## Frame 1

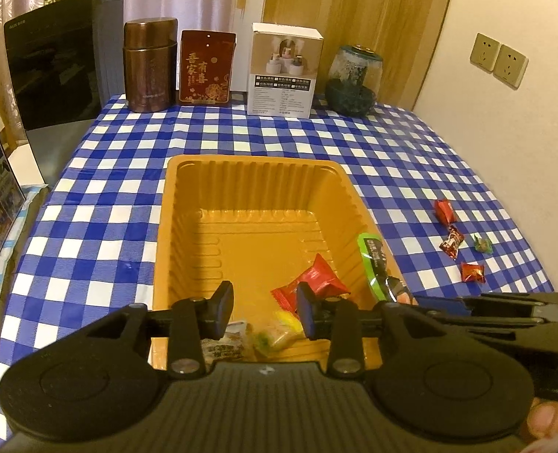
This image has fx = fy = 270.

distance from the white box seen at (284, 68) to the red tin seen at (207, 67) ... 150 mm.
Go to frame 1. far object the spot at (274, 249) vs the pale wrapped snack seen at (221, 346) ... The spot at (274, 249).
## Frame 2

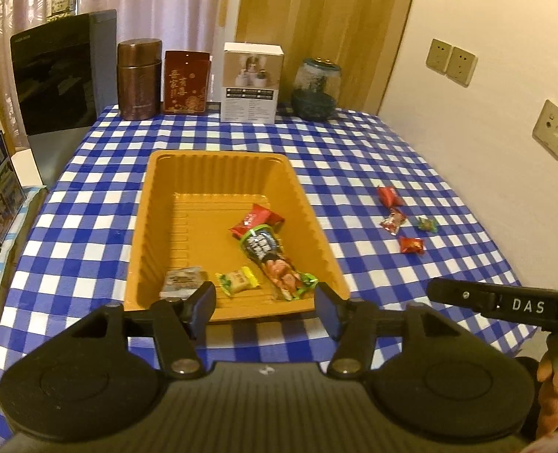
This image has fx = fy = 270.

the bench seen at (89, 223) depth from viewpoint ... 326 mm.
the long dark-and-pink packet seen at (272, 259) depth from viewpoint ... 313 mm.
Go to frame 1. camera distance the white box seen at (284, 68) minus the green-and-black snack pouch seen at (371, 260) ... 275 mm.
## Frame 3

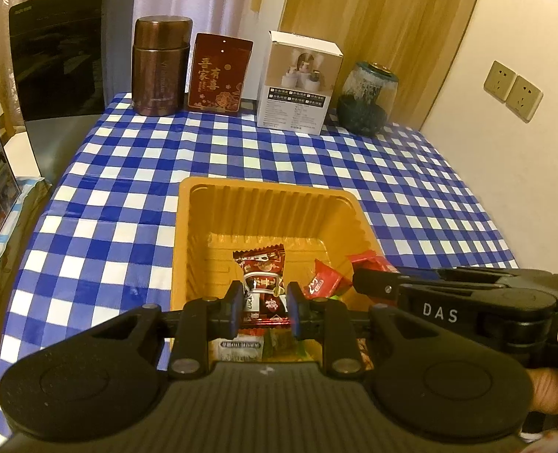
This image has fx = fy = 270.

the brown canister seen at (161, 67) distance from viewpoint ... 402 mm.
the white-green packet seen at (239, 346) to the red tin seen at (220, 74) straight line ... 457 mm.
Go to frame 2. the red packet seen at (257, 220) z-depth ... 359 mm.
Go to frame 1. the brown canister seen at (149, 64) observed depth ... 414 mm.
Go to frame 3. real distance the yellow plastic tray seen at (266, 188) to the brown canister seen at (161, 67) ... 328 mm.
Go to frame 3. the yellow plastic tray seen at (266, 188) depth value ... 303 mm.
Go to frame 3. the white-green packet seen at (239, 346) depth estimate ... 220 mm.
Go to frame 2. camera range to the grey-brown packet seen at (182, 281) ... 253 mm.
